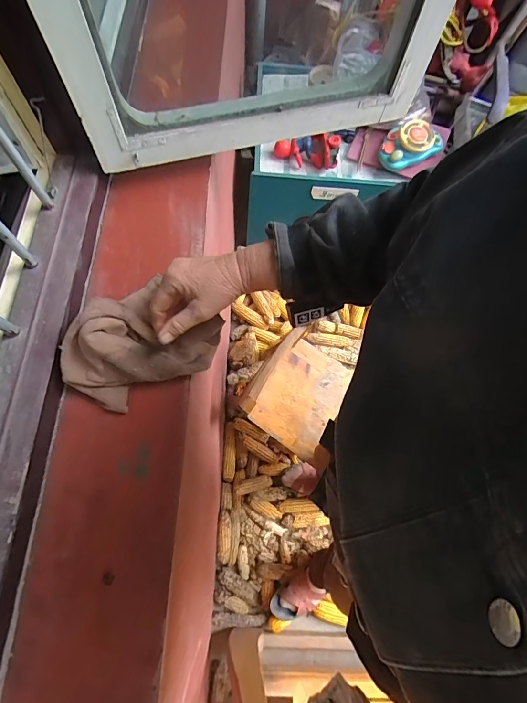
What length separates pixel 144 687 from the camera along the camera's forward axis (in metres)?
0.397

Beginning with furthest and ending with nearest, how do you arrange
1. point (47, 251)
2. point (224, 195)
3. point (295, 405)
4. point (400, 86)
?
point (224, 195), point (295, 405), point (400, 86), point (47, 251)

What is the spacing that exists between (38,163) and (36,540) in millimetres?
553

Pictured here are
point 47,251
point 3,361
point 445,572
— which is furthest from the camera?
point 47,251

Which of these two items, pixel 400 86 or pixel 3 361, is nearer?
pixel 3 361

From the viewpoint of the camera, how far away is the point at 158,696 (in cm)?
39.7

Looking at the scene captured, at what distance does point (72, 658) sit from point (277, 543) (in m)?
0.952

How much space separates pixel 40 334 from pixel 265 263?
31.9 centimetres

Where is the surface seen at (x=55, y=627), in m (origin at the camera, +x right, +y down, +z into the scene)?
(-0.231, 0.306, 0.409)

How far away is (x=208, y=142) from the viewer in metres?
0.596

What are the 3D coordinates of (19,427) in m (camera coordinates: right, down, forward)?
(-0.292, 0.091, 0.444)

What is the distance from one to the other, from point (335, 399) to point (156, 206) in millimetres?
719

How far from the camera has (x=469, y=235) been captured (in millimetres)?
188

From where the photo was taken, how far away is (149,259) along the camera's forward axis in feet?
1.920

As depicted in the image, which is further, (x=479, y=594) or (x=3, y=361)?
(x=3, y=361)

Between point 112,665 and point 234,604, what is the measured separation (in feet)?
2.967

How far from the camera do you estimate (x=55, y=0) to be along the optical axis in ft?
1.262

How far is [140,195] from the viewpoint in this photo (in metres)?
0.619

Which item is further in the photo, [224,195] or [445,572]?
[224,195]

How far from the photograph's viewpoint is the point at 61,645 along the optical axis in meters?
0.404

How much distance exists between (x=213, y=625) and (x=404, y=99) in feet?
4.761

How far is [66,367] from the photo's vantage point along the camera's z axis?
18.35 inches

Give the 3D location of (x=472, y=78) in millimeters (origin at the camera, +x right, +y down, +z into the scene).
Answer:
(913, -1190, 1614)
